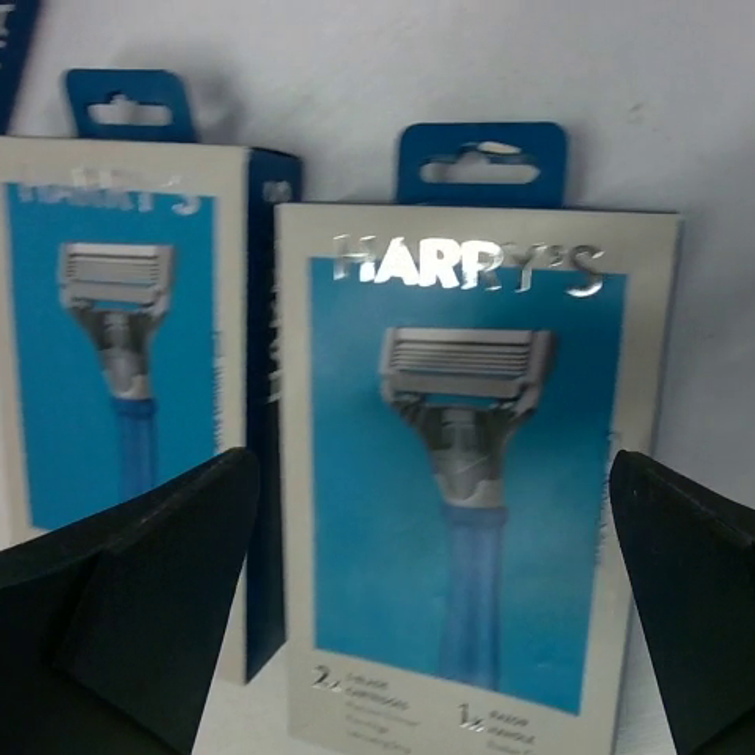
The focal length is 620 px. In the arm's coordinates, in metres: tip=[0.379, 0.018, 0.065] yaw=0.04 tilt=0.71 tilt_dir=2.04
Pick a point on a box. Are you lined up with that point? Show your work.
Box: at (474, 346)
Going straight down, the gripper lands at: (461, 415)
Error right in the image ≈ 0.003 m
Error up in the image ≈ 0.021 m
Image right, in the arm's axes = (cos(yaw), sin(yaw)) = (cos(0.04), sin(0.04)) = (0.999, 0.040)
Image up, in the arm's axes = (-sin(yaw), cos(yaw)) = (-0.040, 0.999)
Move = error right × image right + error up × image up = 0.003 × (0.999, 0.040) + 0.021 × (-0.040, 0.999) = (0.002, 0.021) m
Goal = tip + move = (0.379, 0.018) + (0.002, 0.021) = (0.381, 0.039) m
Length of the move = √(0.002² + 0.021²) = 0.021 m
Lined up (within 0.02 m)? 0.021 ≥ 0.02, so no
